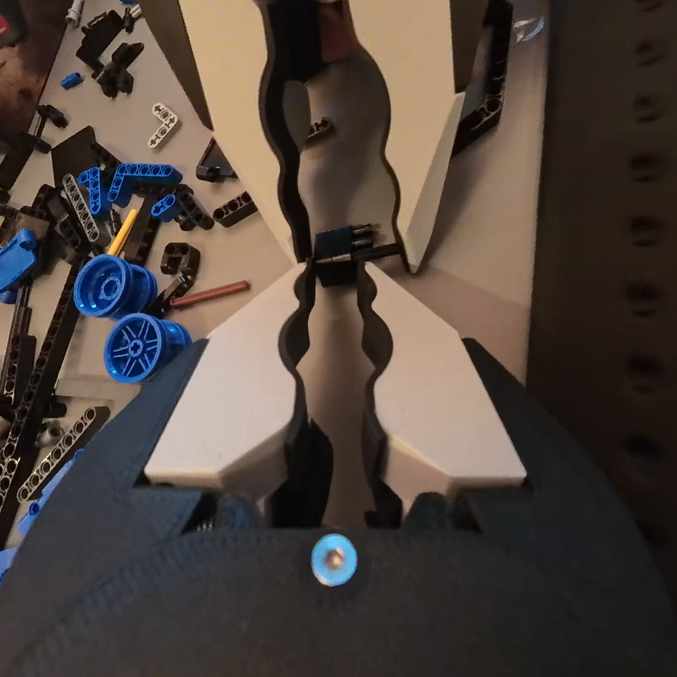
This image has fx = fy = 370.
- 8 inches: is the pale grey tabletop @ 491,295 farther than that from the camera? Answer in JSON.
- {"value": false}
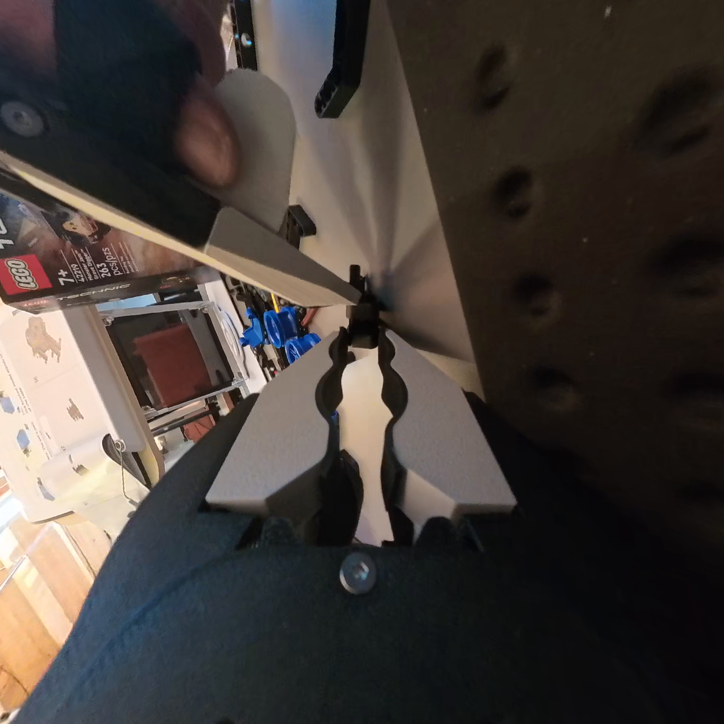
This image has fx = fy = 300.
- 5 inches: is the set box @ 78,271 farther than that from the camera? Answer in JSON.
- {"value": true}
